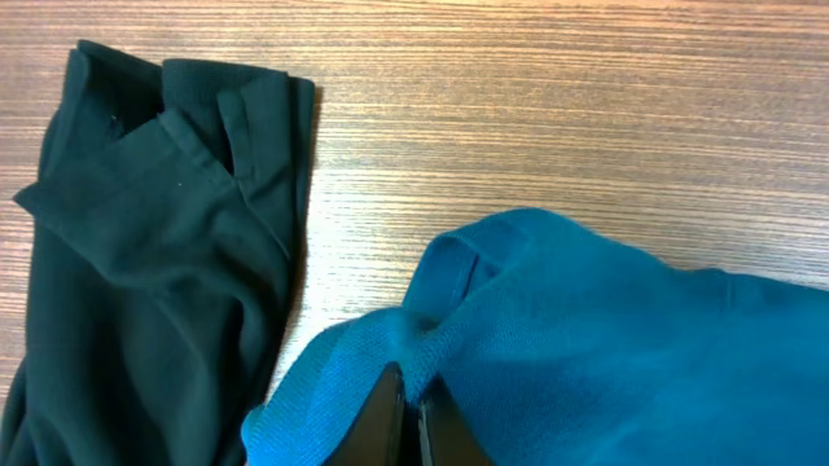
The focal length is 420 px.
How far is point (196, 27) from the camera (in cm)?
23.2
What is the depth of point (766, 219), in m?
0.196
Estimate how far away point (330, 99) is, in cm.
22.1
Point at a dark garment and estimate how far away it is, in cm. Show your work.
Pixel: (169, 193)
Edges: (33, 251), (291, 290)
Size in the image = √((291 − 33)² + (290 − 251)²) = 261 px
Physical size ≈ 11.3 cm
Depth = focal length × physical size / size in the image = 420 × 11.3 / 261 = 18.2 cm
